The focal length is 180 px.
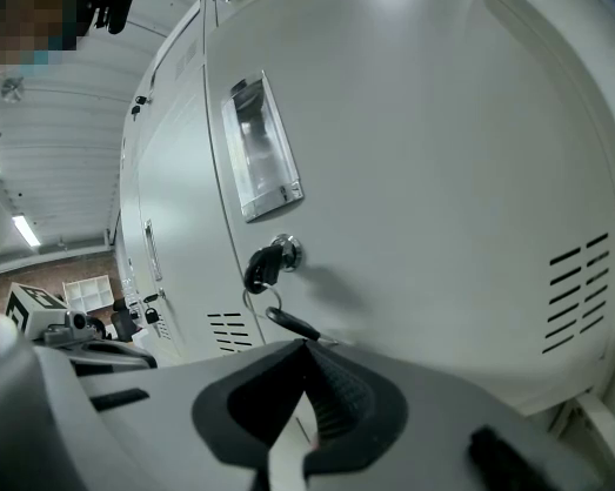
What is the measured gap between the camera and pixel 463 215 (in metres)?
0.067

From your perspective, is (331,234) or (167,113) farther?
(167,113)

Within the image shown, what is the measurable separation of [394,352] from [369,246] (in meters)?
0.063

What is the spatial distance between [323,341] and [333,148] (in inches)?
4.53

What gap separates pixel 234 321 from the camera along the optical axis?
0.163 m

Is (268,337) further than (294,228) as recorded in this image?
Yes

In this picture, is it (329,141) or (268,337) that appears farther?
(268,337)

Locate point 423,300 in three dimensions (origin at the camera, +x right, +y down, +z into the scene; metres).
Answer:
(0.059, 0.027, 0.078)

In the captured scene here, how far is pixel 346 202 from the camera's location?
91mm

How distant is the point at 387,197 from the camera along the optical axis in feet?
0.268

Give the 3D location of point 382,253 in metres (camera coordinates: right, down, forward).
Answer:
(0.038, 0.004, 0.085)

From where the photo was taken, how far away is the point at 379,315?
3.47 inches

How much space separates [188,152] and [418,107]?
0.224 m

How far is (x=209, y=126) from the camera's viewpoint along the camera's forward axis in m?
0.151

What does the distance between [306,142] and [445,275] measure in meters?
0.103

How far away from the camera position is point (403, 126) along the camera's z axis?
7.4 centimetres

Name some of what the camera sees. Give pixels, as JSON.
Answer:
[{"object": "key", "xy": [269, 266]}]

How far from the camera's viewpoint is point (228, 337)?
0.568ft
